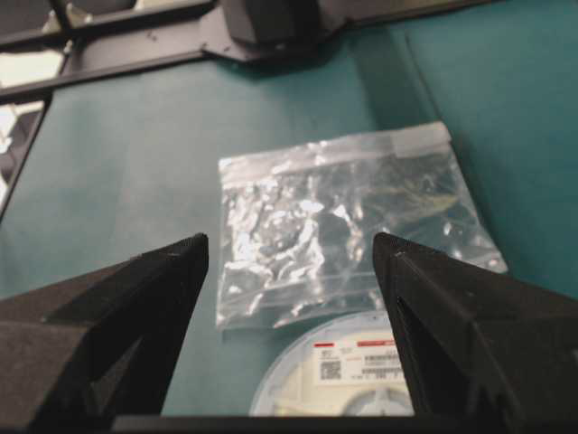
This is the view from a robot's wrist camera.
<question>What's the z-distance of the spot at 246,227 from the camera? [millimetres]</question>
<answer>about 522 millimetres</answer>
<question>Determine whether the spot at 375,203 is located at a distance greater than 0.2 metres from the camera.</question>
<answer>yes</answer>
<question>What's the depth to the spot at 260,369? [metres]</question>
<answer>about 0.419 metres</answer>
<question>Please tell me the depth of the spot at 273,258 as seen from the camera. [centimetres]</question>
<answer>about 48.9 centimetres</answer>
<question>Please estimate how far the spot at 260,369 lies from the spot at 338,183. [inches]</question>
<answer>about 7.7 inches</answer>
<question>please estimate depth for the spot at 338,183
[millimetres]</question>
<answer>about 537 millimetres</answer>
